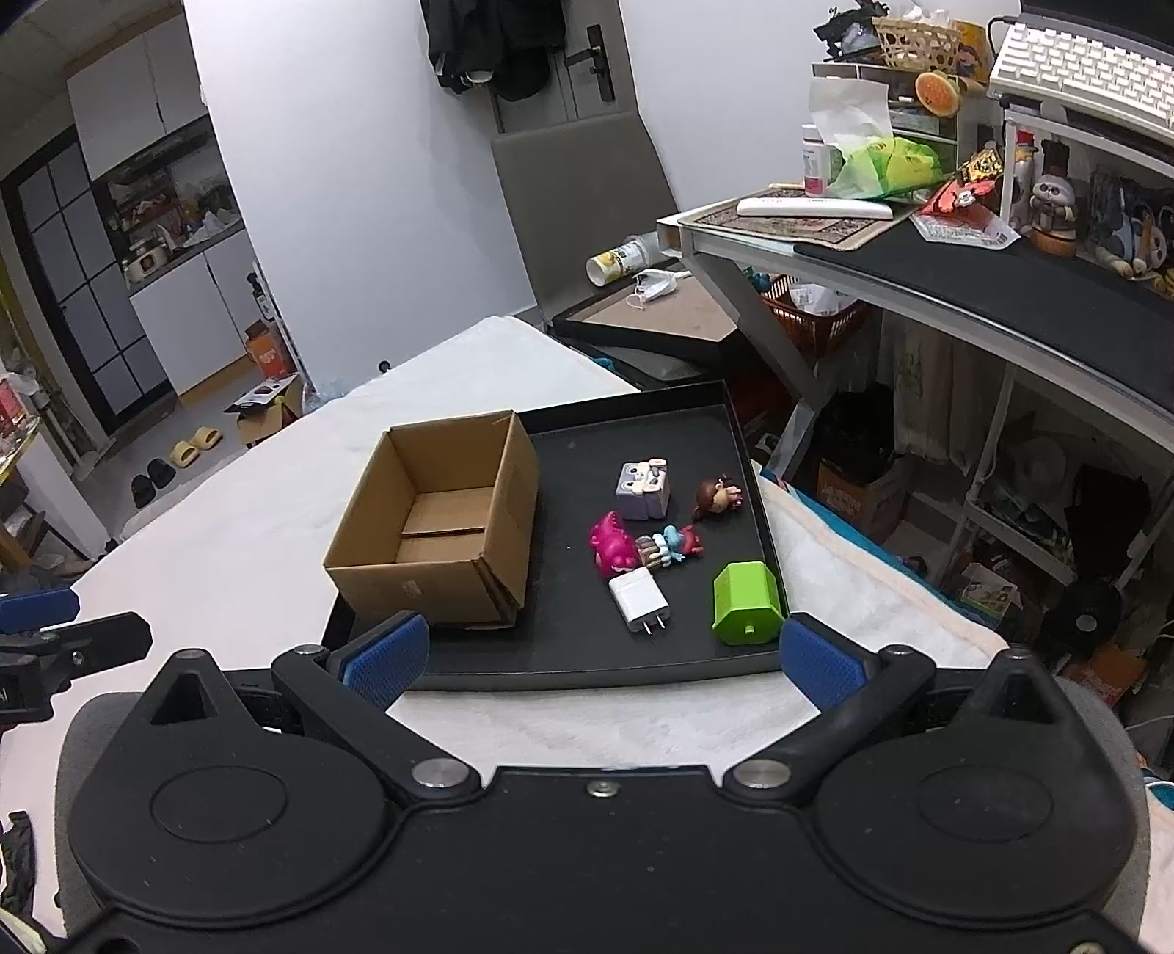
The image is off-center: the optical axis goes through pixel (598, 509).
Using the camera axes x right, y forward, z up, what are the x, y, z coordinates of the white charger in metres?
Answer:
(0.028, 0.440, -0.092)
